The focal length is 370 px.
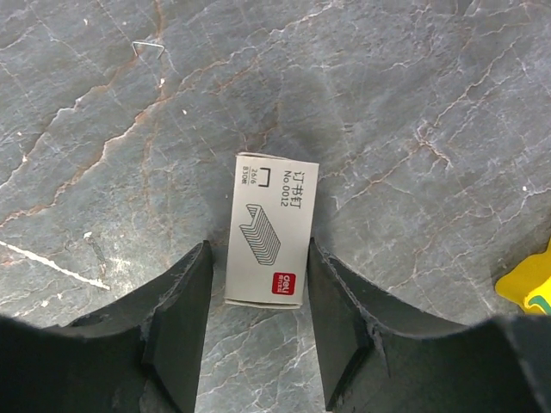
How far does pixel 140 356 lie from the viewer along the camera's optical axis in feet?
0.188

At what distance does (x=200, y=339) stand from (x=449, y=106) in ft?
0.427

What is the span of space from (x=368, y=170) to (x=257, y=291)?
66mm

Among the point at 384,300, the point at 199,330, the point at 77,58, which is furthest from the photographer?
the point at 77,58

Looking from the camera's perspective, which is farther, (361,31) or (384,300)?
(361,31)

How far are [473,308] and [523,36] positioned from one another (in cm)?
11.4

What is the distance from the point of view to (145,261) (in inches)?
5.98

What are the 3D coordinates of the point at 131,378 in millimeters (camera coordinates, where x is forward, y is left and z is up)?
(55, 22, -26)

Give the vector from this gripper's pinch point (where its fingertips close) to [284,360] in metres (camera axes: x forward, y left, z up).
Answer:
(0.010, -0.010, -0.049)

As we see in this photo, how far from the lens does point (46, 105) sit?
14.3 cm

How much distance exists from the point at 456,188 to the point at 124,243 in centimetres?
13.9

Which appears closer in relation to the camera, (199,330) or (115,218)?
(199,330)

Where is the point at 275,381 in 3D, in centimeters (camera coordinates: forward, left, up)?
(16.0, 0.0, -7.6)

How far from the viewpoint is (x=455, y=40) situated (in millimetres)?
150

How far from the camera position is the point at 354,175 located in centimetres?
15.3

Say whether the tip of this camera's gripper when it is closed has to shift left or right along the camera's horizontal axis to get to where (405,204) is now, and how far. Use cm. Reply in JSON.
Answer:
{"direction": "right", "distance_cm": 6.0}

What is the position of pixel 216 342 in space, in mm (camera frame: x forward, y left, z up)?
(157, 25, -58)

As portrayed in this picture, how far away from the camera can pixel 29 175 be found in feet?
0.478

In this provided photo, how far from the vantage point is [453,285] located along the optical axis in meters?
0.160

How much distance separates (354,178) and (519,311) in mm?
94

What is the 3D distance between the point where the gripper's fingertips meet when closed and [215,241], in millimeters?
19

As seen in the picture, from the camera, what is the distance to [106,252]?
0.494ft

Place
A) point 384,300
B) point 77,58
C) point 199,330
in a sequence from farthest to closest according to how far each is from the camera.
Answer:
point 77,58, point 199,330, point 384,300

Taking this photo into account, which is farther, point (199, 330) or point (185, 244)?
point (185, 244)

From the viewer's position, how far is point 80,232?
0.149 meters

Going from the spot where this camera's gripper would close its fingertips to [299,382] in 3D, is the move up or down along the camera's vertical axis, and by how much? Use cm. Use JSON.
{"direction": "down", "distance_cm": 5.9}

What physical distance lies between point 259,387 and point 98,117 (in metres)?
0.131
